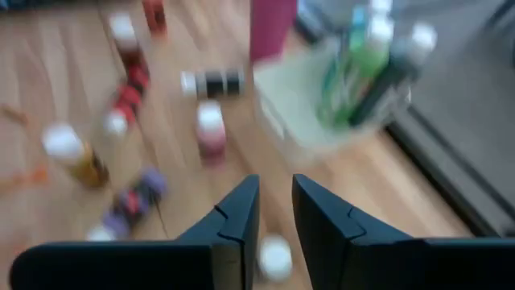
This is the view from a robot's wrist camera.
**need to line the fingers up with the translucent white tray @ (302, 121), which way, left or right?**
Right.

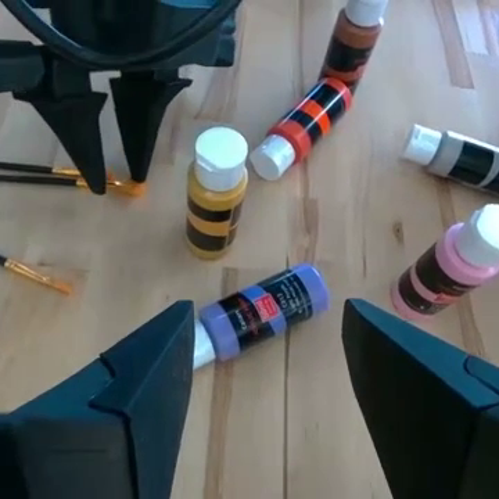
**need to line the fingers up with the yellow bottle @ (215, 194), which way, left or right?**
Left.

